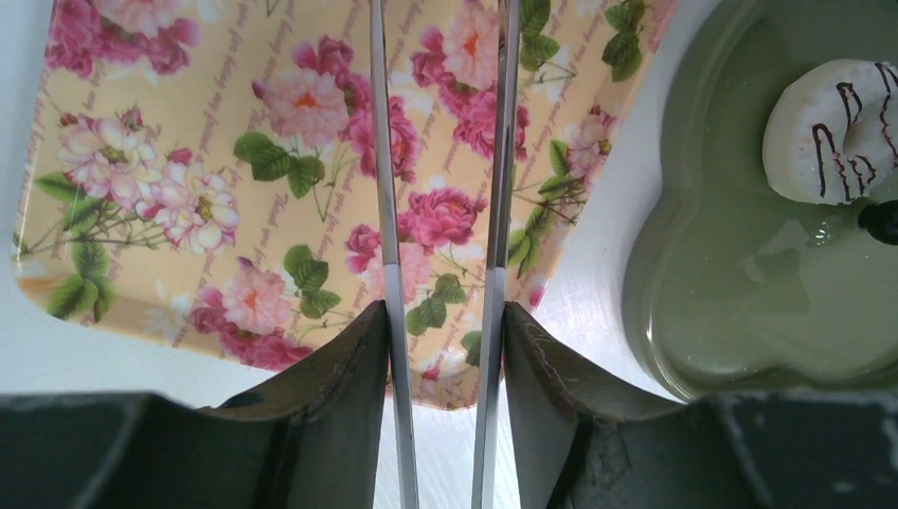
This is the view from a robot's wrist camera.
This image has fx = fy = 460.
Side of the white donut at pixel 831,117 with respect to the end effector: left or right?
right
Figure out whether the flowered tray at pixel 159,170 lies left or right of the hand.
left
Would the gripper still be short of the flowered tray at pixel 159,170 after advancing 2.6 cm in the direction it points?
Yes.
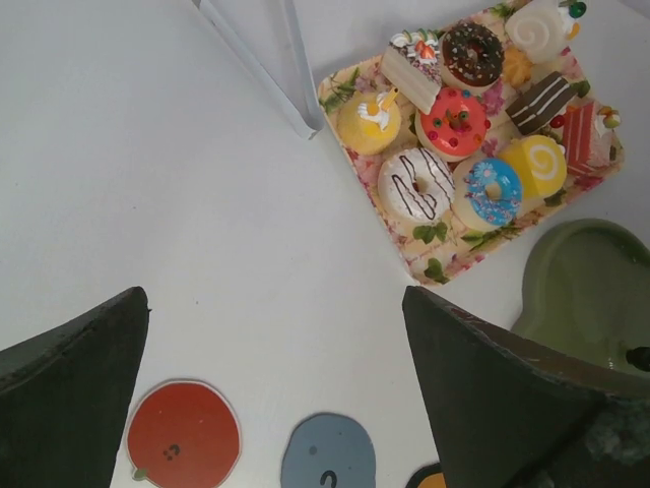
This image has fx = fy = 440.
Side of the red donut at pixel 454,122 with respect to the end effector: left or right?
right
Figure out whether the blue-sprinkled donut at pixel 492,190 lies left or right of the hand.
right
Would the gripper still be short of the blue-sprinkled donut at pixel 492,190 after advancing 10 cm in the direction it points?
Yes.
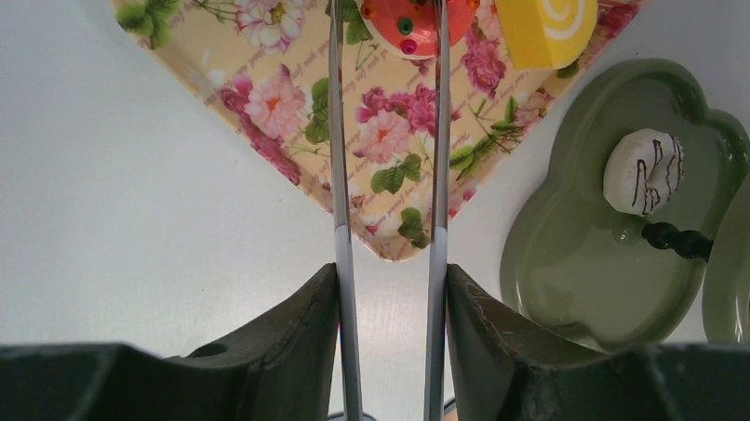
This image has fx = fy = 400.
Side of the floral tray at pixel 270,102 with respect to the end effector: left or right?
left
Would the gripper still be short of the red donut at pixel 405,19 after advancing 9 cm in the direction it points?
Yes.
